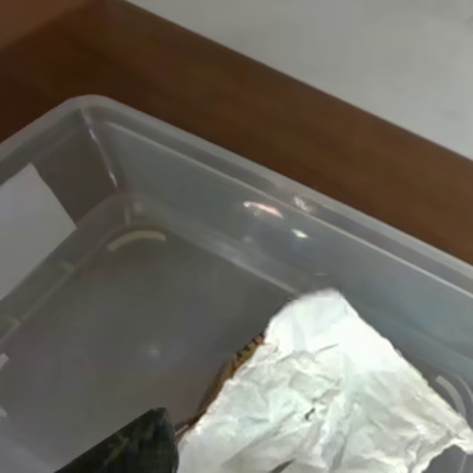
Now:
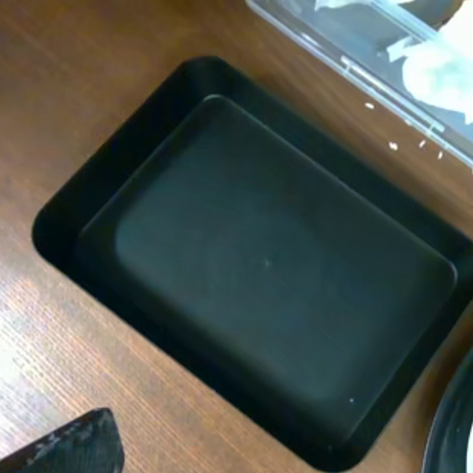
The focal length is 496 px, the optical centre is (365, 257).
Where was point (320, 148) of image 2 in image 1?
out of view
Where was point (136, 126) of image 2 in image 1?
out of view
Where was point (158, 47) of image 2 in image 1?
out of view
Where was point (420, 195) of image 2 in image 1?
out of view
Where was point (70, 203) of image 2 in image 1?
out of view
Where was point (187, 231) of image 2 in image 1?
out of view
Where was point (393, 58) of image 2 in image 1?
out of view
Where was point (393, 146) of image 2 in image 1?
out of view
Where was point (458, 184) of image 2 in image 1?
out of view
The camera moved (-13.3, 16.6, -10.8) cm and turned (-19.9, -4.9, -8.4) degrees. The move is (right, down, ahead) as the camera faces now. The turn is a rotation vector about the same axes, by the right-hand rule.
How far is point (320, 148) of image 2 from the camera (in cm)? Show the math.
In image 1: out of view, so can't triangulate
Depth ≈ 38.5 cm
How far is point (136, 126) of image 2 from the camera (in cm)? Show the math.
In image 1: out of view, so can't triangulate
Depth ≈ 36.0 cm
